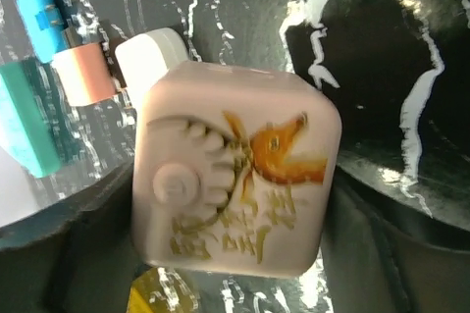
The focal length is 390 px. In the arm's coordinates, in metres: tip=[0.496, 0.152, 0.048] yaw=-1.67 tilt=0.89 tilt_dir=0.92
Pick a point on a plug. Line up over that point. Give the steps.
Plug: pixel (234, 176)
Going straight down, the gripper lands at: (289, 129)
Offset right in the image ≈ 0.031 m (measured in the arm's xy plane; from this camera angle, the point appears left of the landing spot)
Offset up in the image ≈ 0.021 m (measured in the arm's xy plane; from this camera angle, the point appears below the landing spot)
Image right, in the arm's axes = (cos(yaw), sin(yaw)) = (cos(-1.67), sin(-1.67)) = (-0.099, -0.995)
Image up, in the arm's axes = (-sin(yaw), cos(yaw)) = (0.995, -0.099)
Move = offset right * image right + offset up * image up = 0.031 * (-0.099, -0.995) + 0.021 * (0.995, -0.099) = (0.018, -0.033) m
Goal = tip + move = (0.496, 0.152) + (0.018, -0.033) = (0.514, 0.119) m
Length of the move = sqrt(0.018^2 + (-0.033)^2) = 0.038 m
Lined up before moving (within 0.02 m)? 0.038 >= 0.02, so no
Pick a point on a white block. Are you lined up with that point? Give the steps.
White block: pixel (151, 58)
Going straight down, the gripper lands at: (289, 129)
Offset right in the image ≈ -0.079 m
Offset up in the image ≈ 0.019 m
Image right, in the arm's axes = (cos(yaw), sin(yaw)) = (cos(-1.67), sin(-1.67)) = (-0.099, -0.995)
Image up, in the arm's axes = (-sin(yaw), cos(yaw)) = (0.995, -0.099)
Move = offset right * image right + offset up * image up = -0.079 * (-0.099, -0.995) + 0.019 * (0.995, -0.099) = (0.027, 0.077) m
Goal = tip + move = (0.496, 0.152) + (0.027, 0.077) = (0.523, 0.229) m
Length of the move = sqrt(0.027^2 + 0.077^2) = 0.082 m
Lined up (within 0.02 m)? 0.082 >= 0.02, so no
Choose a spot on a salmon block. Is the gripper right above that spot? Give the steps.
Salmon block: pixel (83, 75)
Going straight down, the gripper lands at: (289, 129)
Offset right in the image ≈ -0.169 m
Offset up in the image ≈ -0.014 m (measured in the arm's xy plane; from this camera angle, the point appears above the landing spot)
Image right, in the arm's axes = (cos(yaw), sin(yaw)) = (cos(-1.67), sin(-1.67)) = (-0.099, -0.995)
Image up, in the arm's axes = (-sin(yaw), cos(yaw)) = (0.995, -0.099)
Move = offset right * image right + offset up * image up = -0.169 * (-0.099, -0.995) + (-0.014) * (0.995, -0.099) = (0.003, 0.170) m
Goal = tip + move = (0.496, 0.152) + (0.003, 0.170) = (0.499, 0.322) m
Length of the move = sqrt(0.003^2 + 0.170^2) = 0.170 m
Lined up (within 0.02 m)? 0.170 >= 0.02, so no
